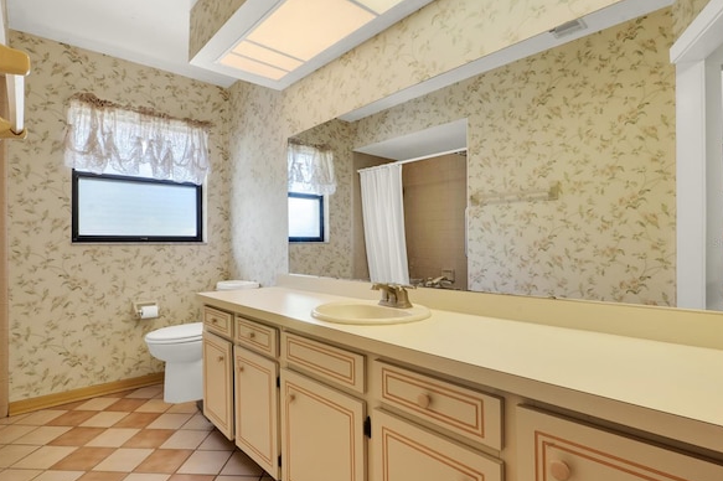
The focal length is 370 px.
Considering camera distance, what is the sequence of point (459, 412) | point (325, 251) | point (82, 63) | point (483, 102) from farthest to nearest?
point (82, 63) > point (325, 251) > point (483, 102) > point (459, 412)

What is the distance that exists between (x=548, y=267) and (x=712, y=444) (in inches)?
28.9

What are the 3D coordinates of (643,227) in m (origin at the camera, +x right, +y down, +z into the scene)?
(0.81, -0.04, 1.08)

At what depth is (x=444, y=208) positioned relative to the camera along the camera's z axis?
1588mm

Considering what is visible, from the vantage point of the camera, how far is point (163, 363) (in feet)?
9.86

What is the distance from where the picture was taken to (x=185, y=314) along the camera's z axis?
309 centimetres

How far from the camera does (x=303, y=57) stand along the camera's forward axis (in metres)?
2.14

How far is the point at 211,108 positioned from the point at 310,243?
179cm

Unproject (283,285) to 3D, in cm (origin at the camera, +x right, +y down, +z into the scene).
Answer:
(-53, 31, 253)

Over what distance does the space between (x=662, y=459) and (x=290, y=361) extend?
3.71ft

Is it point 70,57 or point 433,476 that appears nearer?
point 433,476

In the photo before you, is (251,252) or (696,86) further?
(251,252)

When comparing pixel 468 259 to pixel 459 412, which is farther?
pixel 468 259

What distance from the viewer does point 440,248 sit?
5.25ft

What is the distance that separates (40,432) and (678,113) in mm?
3368

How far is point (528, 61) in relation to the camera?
1.35 meters

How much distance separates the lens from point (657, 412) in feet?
1.99

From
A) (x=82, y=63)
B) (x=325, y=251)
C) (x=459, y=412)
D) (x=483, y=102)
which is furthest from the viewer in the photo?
(x=82, y=63)

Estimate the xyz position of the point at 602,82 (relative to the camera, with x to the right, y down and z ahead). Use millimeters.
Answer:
(745, -490, 1162)

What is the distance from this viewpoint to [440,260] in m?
1.58

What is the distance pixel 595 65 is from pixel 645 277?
67cm

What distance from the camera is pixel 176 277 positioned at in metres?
3.06

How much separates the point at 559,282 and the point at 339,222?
119 centimetres
